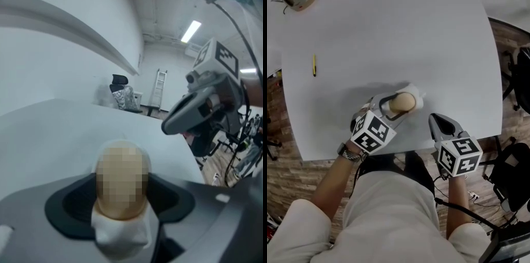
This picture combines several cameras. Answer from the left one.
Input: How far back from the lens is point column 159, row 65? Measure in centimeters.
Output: 310.2 cm
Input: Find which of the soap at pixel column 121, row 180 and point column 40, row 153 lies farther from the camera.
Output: point column 40, row 153
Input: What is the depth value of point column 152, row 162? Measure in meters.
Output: 0.195 m
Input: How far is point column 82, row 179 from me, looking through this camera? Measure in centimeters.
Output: 6.4 cm
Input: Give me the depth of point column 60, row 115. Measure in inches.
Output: 11.9 in
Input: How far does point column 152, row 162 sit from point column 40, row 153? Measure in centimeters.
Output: 25.8 cm
